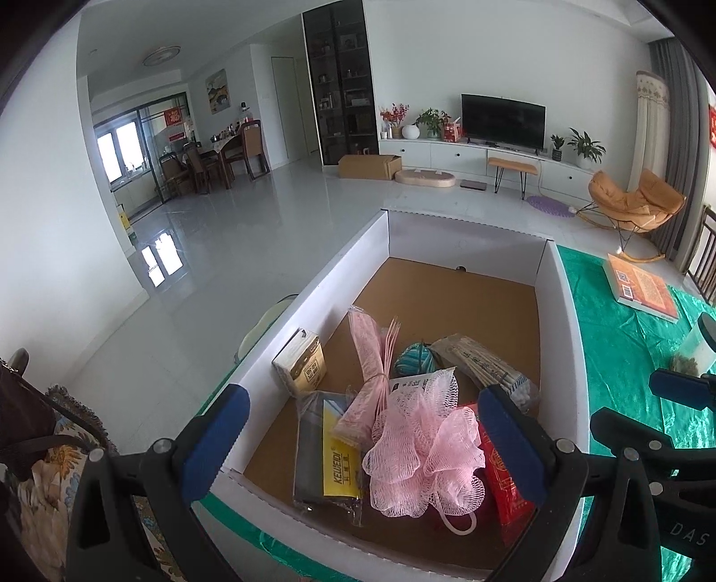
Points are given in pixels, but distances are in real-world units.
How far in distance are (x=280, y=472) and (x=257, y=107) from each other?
14.476ft

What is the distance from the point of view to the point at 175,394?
3.336ft

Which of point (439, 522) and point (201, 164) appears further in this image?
point (201, 164)

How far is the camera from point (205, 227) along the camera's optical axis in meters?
2.398

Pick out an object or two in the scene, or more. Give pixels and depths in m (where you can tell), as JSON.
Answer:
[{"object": "red packet", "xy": [506, 479]}, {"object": "patterned cushion", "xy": [49, 470]}, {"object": "yellow-and-black packet", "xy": [340, 466], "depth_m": 0.198}, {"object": "teal yarn ball", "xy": [414, 358], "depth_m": 0.299}, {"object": "white cardboard box", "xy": [340, 278], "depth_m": 0.360}, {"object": "tissue pack", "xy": [302, 365], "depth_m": 0.268}]

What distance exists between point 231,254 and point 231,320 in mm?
761

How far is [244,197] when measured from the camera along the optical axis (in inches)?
113.37

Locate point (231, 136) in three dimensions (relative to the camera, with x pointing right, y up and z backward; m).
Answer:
(-1.859, 2.429, -3.037)

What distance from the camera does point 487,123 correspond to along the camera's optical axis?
208.3 centimetres

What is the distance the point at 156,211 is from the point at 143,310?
317.9 centimetres

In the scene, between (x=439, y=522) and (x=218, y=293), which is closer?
(x=439, y=522)

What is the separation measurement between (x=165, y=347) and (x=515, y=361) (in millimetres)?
1592

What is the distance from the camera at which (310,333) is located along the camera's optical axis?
28.5 cm

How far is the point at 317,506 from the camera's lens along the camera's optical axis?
199 millimetres

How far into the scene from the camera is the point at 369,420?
213 millimetres

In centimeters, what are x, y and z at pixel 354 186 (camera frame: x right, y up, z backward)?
(-7.4, 119.7, -255.7)

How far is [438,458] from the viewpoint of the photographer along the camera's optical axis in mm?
146

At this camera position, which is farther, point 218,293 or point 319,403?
point 218,293
